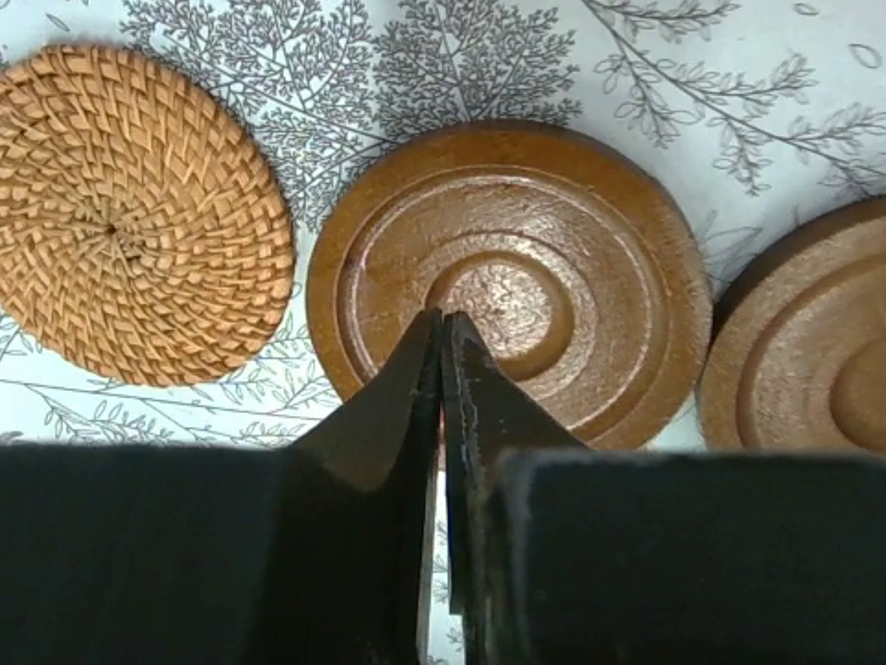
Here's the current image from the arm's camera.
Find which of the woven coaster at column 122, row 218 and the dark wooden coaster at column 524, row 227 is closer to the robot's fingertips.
Relative to the fingertips, the closer of the woven coaster at column 122, row 218 and the dark wooden coaster at column 524, row 227 is the dark wooden coaster.
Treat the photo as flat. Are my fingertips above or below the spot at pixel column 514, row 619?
The fingertips appear above the spot at pixel column 514, row 619 in the photo.
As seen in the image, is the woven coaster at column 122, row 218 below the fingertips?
No.
